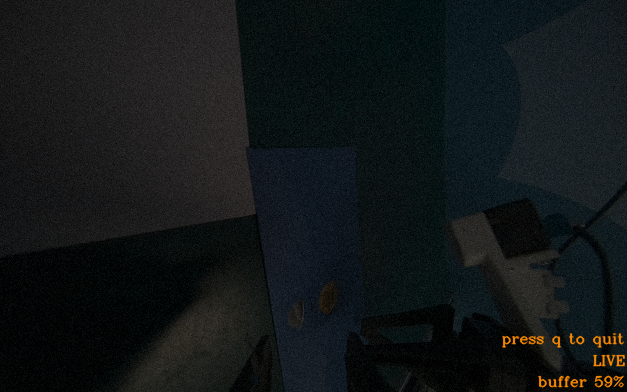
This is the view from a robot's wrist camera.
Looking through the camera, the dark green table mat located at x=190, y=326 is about 108mm away.
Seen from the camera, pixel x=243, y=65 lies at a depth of 120mm.
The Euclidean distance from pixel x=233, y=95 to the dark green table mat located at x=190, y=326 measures 112mm.
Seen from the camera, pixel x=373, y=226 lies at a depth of 233mm.
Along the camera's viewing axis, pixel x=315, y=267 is 171mm out.
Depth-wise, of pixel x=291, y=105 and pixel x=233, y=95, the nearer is pixel x=233, y=95.
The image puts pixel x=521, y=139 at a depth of 365mm.
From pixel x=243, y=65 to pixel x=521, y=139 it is 461mm.
